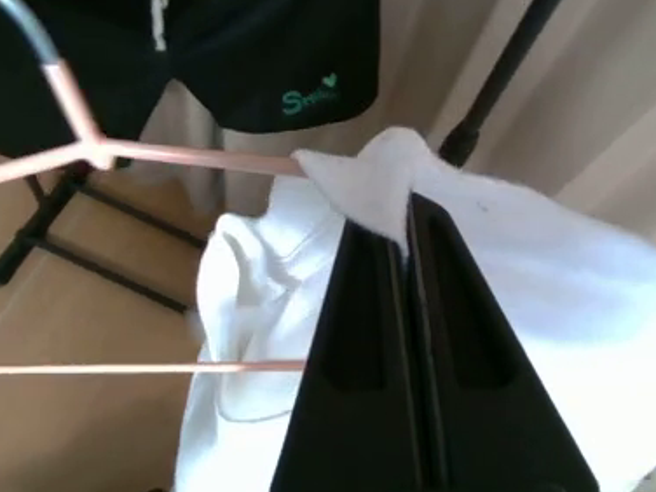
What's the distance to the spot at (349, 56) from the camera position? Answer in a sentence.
The spot at (349, 56) sits 75.8 cm from the camera.
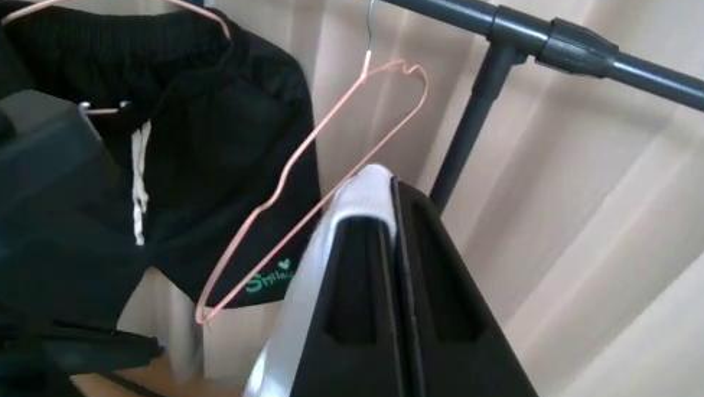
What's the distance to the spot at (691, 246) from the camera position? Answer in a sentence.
The spot at (691, 246) sits 60.9 cm from the camera.
